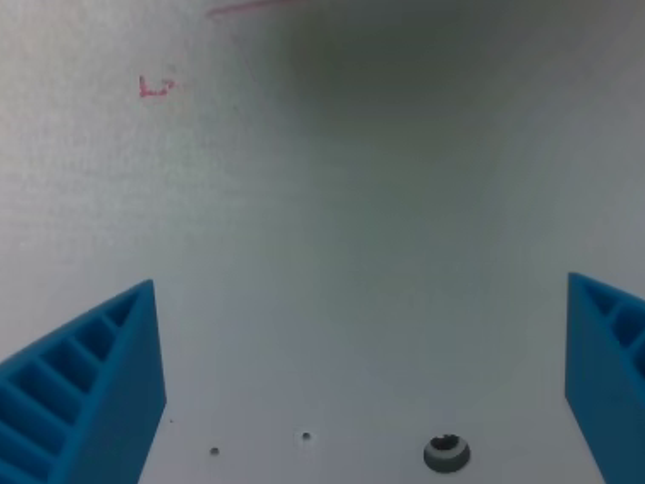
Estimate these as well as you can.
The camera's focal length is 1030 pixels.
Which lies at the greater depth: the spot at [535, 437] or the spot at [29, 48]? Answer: The spot at [535, 437]
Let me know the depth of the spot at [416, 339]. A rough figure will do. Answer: 35 centimetres
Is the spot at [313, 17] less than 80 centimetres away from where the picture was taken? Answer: Yes
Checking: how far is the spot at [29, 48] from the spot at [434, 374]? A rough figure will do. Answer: 17 centimetres
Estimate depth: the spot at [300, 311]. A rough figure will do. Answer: 35 centimetres
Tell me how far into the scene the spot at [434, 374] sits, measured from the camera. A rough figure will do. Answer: 36 centimetres
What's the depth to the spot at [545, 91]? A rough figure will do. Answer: 32 centimetres
